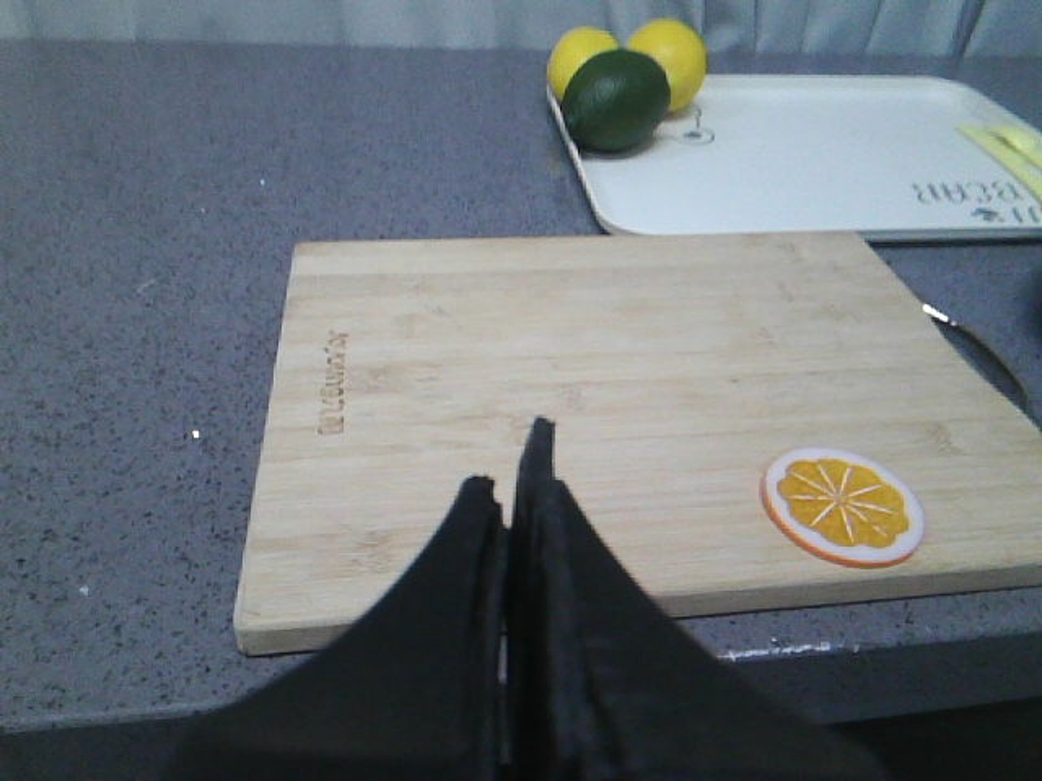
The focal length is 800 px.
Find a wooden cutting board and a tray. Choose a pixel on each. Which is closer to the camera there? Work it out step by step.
Wooden cutting board: pixel (686, 358), depth ~ 37.6 cm
Tray: pixel (866, 155), depth ~ 61.2 cm
Depths: 37.6 < 61.2
Answer: wooden cutting board
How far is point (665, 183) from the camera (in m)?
0.561
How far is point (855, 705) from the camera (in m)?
0.291
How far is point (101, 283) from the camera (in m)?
0.428
